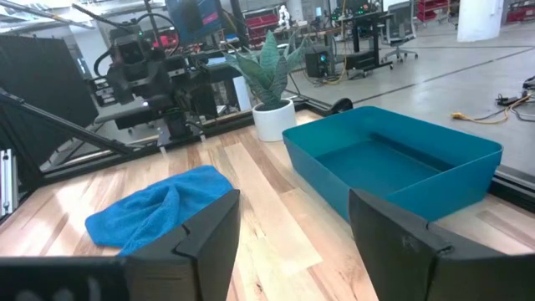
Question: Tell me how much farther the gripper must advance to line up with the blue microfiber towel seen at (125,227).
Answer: about 24.2 cm

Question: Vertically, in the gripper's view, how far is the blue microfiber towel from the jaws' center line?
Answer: 19.1 cm down

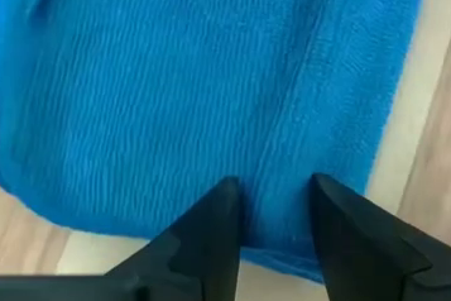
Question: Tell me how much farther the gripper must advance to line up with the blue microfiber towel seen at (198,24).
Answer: about 2.8 cm

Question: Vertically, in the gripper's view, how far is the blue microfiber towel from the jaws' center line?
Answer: 4.1 cm up

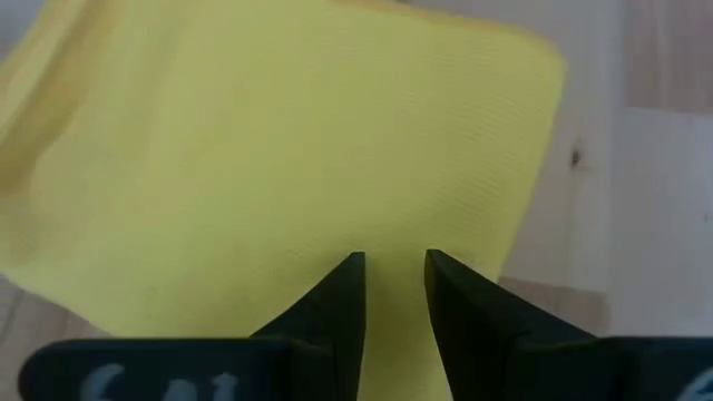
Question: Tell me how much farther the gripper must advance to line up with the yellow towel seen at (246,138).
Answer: about 3.5 cm

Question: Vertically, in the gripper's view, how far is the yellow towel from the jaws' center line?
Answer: 3.3 cm up

